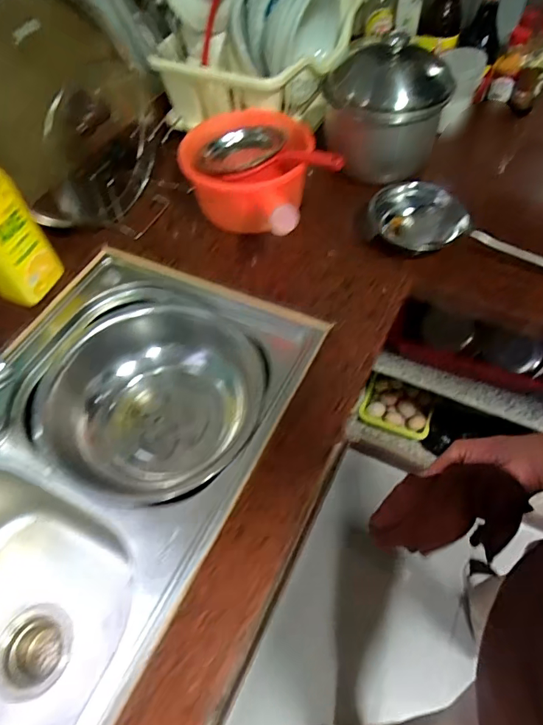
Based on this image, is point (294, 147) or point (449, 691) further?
point (449, 691)

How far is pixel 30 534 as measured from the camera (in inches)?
29.21

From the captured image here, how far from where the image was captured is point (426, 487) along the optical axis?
0.43 meters

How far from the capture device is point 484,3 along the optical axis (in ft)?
2.56

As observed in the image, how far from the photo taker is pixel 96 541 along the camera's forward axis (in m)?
0.72

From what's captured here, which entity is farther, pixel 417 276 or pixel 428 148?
pixel 428 148

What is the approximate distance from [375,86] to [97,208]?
511 mm

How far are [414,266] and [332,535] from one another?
886mm

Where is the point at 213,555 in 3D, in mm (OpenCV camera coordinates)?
(-64, 215, 510)

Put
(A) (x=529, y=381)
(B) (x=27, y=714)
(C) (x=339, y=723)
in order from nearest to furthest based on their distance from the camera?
1. (B) (x=27, y=714)
2. (A) (x=529, y=381)
3. (C) (x=339, y=723)

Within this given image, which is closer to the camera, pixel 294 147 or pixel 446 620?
pixel 294 147

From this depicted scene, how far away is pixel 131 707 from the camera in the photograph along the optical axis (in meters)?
0.43

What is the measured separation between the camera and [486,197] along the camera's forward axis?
3.580ft

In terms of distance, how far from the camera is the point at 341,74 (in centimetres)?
77.0

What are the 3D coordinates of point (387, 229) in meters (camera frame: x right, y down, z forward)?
(0.190, -0.218, 0.753)

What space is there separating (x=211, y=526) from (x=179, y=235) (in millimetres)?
540

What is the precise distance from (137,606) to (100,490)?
15.2cm

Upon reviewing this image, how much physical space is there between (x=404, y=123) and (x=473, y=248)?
0.776ft

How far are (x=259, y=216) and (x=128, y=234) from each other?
260 mm

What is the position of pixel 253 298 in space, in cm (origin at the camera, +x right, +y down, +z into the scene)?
(-2.9, -10.1, 73.0)

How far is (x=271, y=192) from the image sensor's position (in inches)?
28.01

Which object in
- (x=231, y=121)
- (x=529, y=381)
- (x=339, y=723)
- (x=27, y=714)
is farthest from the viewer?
(x=339, y=723)

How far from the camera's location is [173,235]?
0.85 metres
